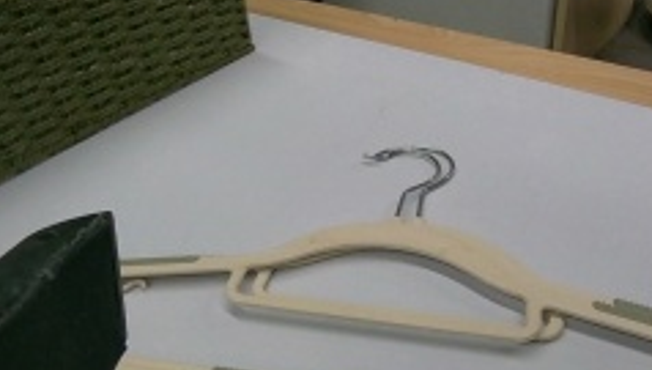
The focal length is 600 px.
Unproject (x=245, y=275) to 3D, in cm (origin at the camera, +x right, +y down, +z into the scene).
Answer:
(-4.3, 4.9, 32.0)

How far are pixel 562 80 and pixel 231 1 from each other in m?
0.291

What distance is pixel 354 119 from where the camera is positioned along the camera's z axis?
0.442 metres

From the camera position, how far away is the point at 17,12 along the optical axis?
0.401m

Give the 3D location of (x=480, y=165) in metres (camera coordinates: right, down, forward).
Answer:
(0.099, -0.012, 0.378)

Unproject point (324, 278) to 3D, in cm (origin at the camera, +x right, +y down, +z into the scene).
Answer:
(-0.1, 4.9, 31.3)

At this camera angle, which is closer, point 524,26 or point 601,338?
point 601,338

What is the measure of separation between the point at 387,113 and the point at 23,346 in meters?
0.394

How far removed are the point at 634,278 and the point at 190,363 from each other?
218 mm

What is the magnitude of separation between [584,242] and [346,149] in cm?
16.8

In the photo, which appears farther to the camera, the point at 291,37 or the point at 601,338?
the point at 291,37

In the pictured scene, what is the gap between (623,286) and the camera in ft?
0.933

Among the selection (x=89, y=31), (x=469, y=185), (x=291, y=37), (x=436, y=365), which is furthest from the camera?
(x=291, y=37)

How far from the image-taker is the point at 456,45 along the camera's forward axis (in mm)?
572

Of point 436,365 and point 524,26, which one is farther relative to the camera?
point 524,26

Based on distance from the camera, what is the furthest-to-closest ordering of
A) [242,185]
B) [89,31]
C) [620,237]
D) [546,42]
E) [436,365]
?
1. [546,42]
2. [89,31]
3. [242,185]
4. [620,237]
5. [436,365]

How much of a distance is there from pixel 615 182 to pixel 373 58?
0.241 metres

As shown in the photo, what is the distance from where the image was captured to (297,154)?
0.412m

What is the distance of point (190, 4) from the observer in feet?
1.627

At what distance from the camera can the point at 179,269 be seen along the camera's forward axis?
32.4 cm

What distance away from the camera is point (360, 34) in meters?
0.611

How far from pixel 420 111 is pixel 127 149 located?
219 millimetres

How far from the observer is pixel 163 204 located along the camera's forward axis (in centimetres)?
38.5
